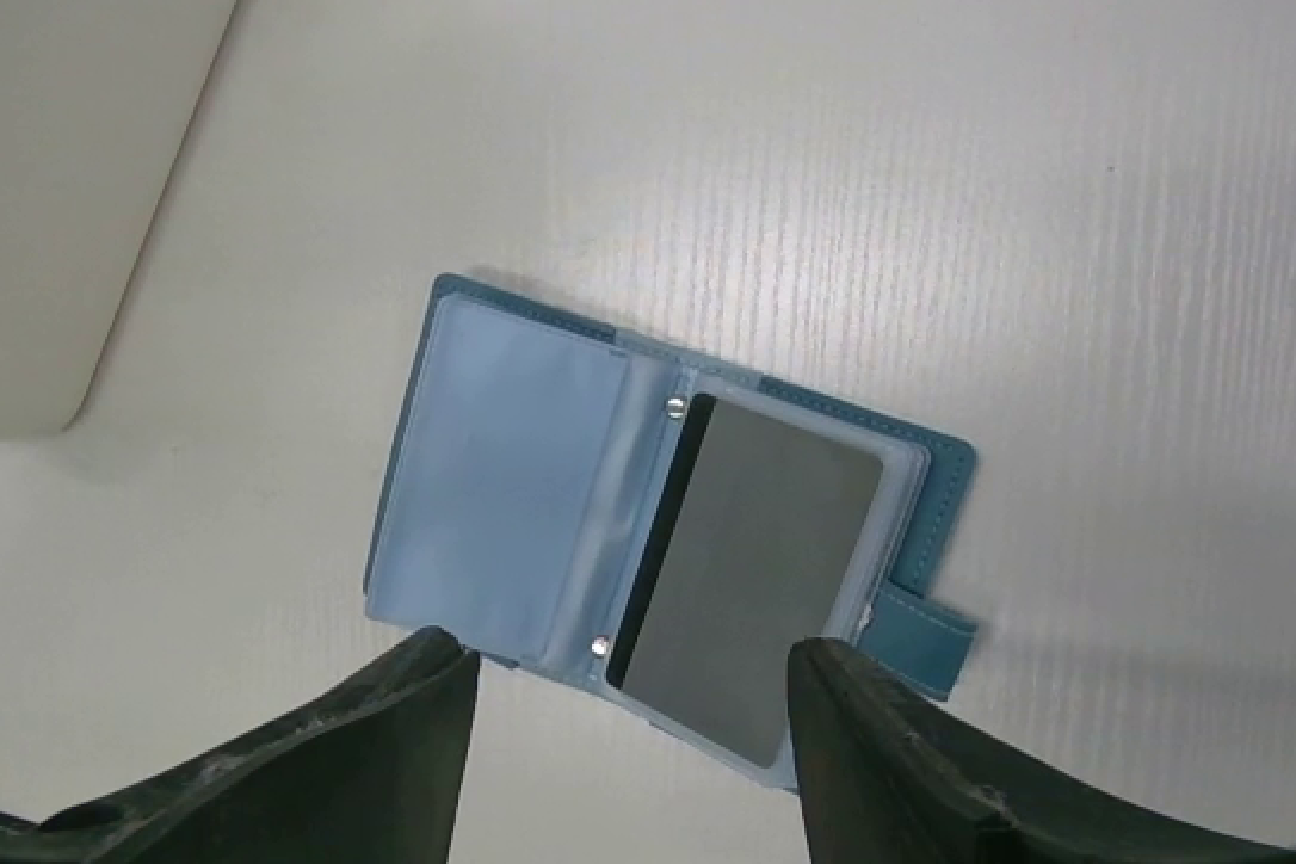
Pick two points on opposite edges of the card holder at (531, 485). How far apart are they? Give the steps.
True size: about 15.9 cm
Opposite edges: (393, 453), (965, 646)
Size in the image = sqrt((965 - 393)^2 + (646 - 453)^2) = 604 px
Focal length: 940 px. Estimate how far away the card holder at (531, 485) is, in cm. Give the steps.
Distance = focal length * true size / size in the image = 940 * 15.9 / 604 = 24.7 cm
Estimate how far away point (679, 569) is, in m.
0.25
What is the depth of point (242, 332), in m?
0.31
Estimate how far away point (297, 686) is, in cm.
32.1
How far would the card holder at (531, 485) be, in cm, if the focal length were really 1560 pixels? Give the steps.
Distance = focal length * true size / size in the image = 1560 * 15.9 / 604 = 41.1 cm
